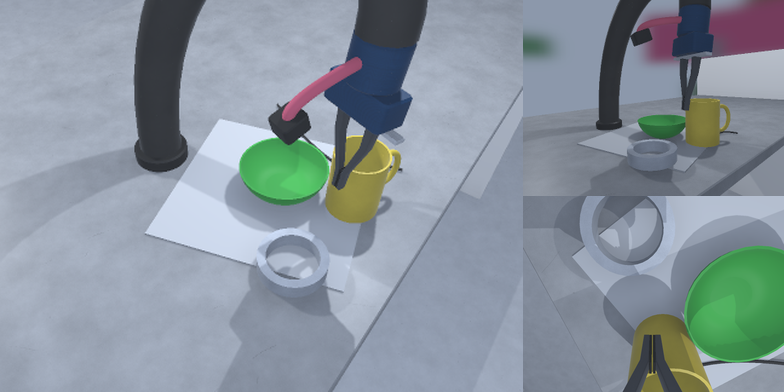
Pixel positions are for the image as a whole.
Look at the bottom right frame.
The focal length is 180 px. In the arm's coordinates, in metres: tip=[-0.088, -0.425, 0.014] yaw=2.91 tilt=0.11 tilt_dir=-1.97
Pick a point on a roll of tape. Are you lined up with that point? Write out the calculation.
Roll of tape: pixel (610, 261)
Where the gripper would land: (650, 302)
Gap right in the image ≈ -0.045 m
Gap up in the image ≈ 0.061 m
Image right, in the arm's axes = (cos(yaw), sin(yaw)) = (cos(2.91), sin(2.91)) = (-0.973, 0.230)
Image up, in the arm's axes = (-sin(yaw), cos(yaw)) = (-0.230, -0.973)
Move = gap right · image right + gap up · image up = -0.045 · (-0.973, 0.230) + 0.061 · (-0.230, -0.973) = (0.030, -0.070) m
New position = tip + move = (-0.088, -0.425) + (0.030, -0.070) = (-0.058, -0.495) m
Length of the move = √(0.030² + (-0.070)²) = 0.076 m
Lined up (within 0.02 m)? 0.076 ≥ 0.02, so no
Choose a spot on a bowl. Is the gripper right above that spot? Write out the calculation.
Bowl: pixel (738, 305)
Where the gripper would land: (650, 302)
Gap right in the image ≈ 0.119 m
Gap up in the image ≈ -0.004 m
Image right, in the arm's axes = (cos(yaw), sin(yaw)) = (cos(2.91), sin(2.91)) = (-0.973, 0.230)
Image up, in the arm's axes = (-sin(yaw), cos(yaw)) = (-0.230, -0.973)
Move = gap right · image right + gap up · image up = 0.119 · (-0.973, 0.230) + (-0.004) · (-0.230, -0.973) = (-0.115, 0.031) m
New position = tip + move = (-0.088, -0.425) + (-0.115, 0.031) = (-0.203, -0.394) m
Length of the move = √((-0.115)² + 0.031²) = 0.119 m
Lined up (within 0.02 m)? 0.119 ≥ 0.02, so no
